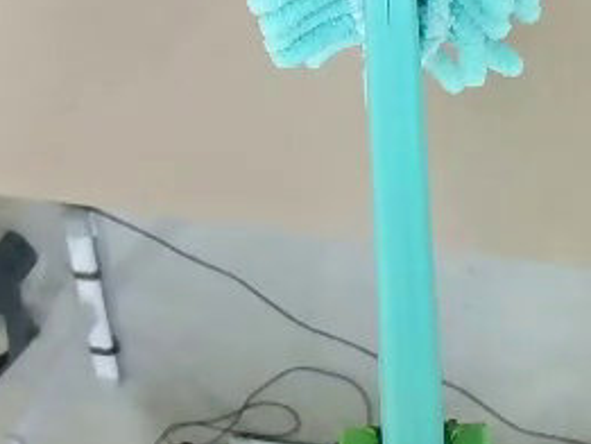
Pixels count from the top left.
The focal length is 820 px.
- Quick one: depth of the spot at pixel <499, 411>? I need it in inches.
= 71.1
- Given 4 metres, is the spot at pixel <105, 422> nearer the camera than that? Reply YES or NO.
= YES
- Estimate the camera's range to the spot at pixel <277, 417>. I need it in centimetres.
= 197.6
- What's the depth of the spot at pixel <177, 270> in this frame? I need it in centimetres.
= 178.2
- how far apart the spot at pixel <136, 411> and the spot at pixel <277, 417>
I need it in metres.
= 0.384
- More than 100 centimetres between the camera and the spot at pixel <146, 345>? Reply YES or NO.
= YES
